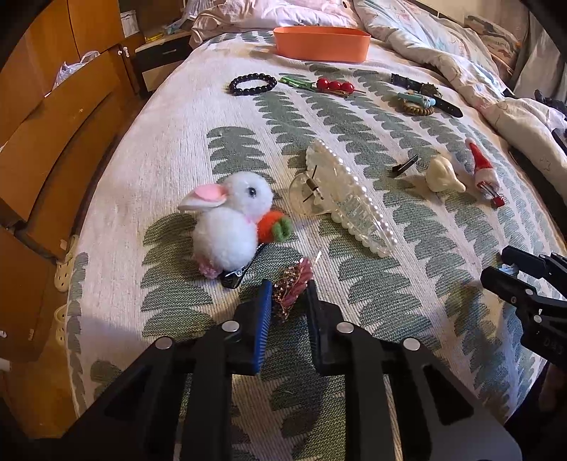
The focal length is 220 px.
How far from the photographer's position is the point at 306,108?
0.228 m

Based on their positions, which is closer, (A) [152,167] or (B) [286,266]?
(B) [286,266]

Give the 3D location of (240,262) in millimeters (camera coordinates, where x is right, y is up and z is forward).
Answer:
(-23, -16, 109)

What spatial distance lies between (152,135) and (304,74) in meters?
0.260

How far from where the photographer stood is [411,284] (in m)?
0.126

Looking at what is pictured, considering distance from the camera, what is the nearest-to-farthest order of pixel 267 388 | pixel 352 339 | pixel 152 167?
pixel 352 339 < pixel 267 388 < pixel 152 167

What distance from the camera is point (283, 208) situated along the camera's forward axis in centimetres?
15.2

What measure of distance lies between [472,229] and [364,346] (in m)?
0.171

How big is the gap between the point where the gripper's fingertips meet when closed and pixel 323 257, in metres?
0.031

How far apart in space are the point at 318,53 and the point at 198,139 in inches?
12.92

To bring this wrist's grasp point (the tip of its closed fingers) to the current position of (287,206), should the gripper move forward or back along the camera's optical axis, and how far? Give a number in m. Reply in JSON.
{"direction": "forward", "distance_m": 0.023}

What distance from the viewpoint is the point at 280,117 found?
0.707 feet

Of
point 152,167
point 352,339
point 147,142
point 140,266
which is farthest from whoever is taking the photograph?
point 147,142

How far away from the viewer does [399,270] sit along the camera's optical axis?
132 millimetres

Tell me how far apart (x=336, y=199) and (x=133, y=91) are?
5.467 feet

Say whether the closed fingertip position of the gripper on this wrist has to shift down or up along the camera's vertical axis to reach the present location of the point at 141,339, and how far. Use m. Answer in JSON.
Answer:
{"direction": "down", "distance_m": 0.029}

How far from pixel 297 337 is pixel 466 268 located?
142 millimetres

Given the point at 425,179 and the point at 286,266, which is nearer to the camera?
the point at 286,266

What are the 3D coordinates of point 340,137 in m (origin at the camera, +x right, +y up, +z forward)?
(0.056, 0.094, 0.201)

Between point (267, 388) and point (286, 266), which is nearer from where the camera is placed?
point (267, 388)

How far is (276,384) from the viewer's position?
9.0 cm

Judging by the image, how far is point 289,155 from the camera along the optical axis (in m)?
0.181

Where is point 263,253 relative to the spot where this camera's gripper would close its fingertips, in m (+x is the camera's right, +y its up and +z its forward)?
(-0.013, 0.021, 0.003)

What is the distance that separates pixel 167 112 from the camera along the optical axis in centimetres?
22.5

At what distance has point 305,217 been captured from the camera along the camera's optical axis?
5.91 inches

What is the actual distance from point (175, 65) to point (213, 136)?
1394 mm

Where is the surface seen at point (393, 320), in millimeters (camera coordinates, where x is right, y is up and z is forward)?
(66, -54, 112)
